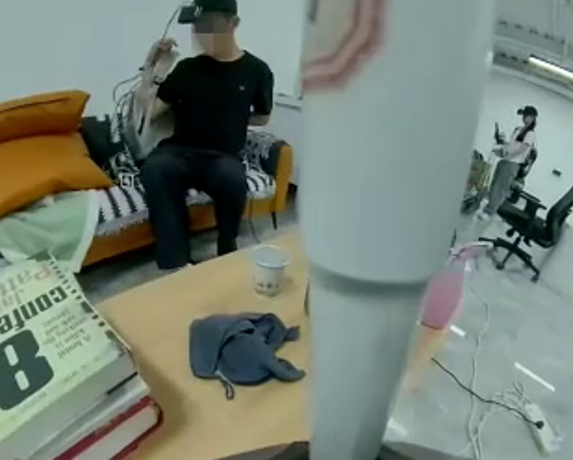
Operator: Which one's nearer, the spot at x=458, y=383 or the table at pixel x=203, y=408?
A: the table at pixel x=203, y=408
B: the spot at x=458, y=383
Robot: A: the table at pixel x=203, y=408
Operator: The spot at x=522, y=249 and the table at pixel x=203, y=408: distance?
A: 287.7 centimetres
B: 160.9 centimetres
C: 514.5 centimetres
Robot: A: 287.7 centimetres
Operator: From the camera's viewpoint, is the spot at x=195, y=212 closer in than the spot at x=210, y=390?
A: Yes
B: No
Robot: B: No
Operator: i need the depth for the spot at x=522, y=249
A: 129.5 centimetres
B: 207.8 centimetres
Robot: B: 207.8 centimetres
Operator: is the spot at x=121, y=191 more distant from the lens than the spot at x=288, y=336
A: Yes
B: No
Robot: A: Yes
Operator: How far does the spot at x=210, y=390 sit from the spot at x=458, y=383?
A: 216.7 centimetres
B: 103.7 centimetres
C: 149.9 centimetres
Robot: B: 103.7 centimetres
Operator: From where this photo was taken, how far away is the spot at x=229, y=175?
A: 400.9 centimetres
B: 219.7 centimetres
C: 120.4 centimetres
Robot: C: 120.4 centimetres
